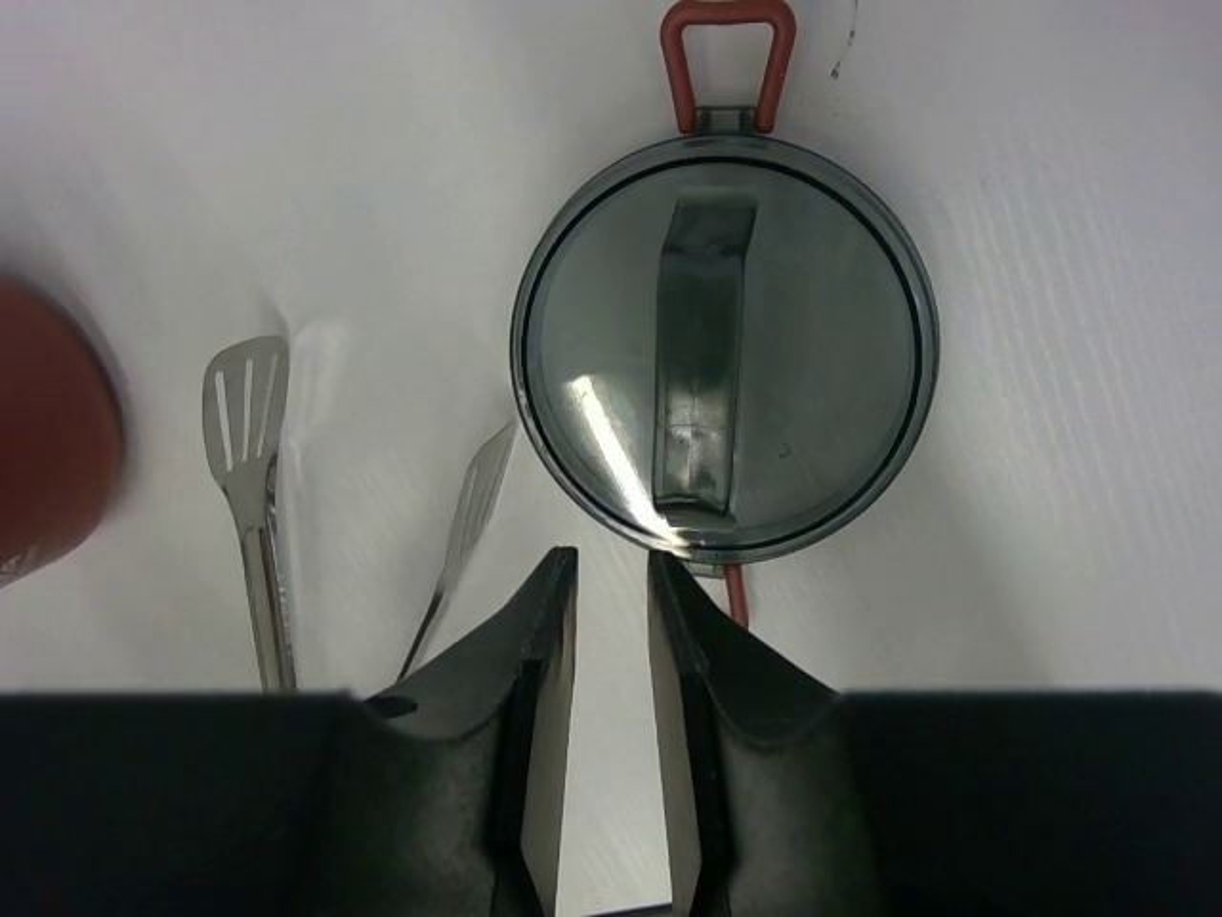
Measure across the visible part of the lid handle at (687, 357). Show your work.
Real size ≈ 2.3 cm
Edge pixels: (656, 355), (738, 361)
Size in pixels = √((738 - 656)² + (361 - 355)²) = 82 px
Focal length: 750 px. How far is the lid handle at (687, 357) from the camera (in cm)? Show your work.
Distance from the camera = focal length · real size / size in pixels = 750 · 2.3 / 82 = 21.0 cm
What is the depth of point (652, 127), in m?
0.240
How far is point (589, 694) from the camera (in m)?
0.320
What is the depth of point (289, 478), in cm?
32.2
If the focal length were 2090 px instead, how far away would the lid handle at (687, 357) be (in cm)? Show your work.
Distance from the camera = focal length · real size / size in pixels = 2090 · 2.3 / 82 = 58.6 cm
